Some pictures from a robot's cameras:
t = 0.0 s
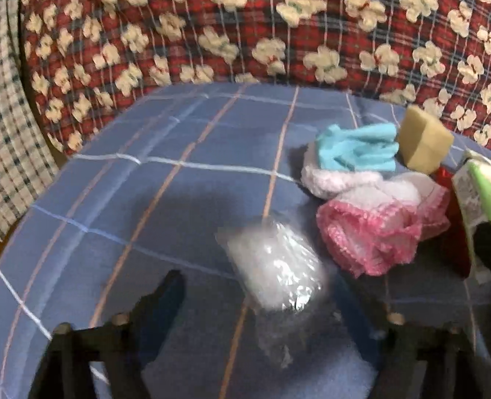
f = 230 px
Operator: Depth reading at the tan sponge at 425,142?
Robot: 17.0 cm.
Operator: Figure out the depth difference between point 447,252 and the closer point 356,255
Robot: 2.3 cm.
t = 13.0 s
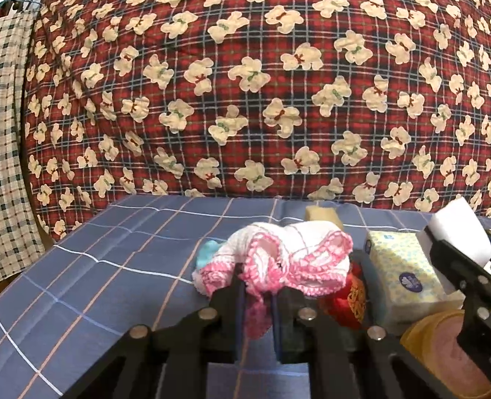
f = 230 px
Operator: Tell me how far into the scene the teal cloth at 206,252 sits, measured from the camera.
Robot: 21.6 cm.
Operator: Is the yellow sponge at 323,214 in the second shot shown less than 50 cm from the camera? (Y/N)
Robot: Y.
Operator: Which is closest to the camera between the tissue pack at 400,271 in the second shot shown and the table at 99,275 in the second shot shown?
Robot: The tissue pack.
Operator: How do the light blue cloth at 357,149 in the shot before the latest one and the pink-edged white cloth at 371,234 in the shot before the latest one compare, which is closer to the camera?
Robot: The pink-edged white cloth.
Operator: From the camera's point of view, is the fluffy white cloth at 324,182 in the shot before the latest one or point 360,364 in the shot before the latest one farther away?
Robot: The fluffy white cloth at 324,182 in the shot before the latest one.
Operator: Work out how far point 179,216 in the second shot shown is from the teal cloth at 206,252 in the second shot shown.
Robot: 20.8 cm.
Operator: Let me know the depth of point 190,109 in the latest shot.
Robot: 40.8 cm.
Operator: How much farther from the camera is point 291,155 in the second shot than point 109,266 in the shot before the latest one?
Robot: 28.7 cm.
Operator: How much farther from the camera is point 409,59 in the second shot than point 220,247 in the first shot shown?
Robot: 15.3 cm.
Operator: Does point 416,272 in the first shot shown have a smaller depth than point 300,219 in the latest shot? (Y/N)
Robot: Y.
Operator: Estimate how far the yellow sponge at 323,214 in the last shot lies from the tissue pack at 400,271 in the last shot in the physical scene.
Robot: 12.1 cm.
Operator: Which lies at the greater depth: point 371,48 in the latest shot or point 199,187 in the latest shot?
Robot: Point 199,187 in the latest shot.
